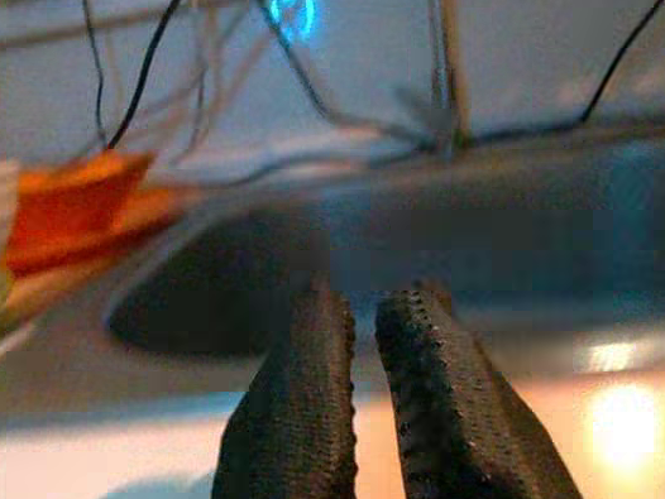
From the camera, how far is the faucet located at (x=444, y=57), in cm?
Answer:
50.3 cm
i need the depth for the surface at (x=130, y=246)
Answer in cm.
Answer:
38.4 cm
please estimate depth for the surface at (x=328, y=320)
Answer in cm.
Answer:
8.1 cm
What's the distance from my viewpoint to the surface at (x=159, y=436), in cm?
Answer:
14.5 cm
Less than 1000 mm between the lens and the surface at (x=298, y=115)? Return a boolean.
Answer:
true
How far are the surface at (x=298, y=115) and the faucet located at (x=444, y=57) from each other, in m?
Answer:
0.166 m
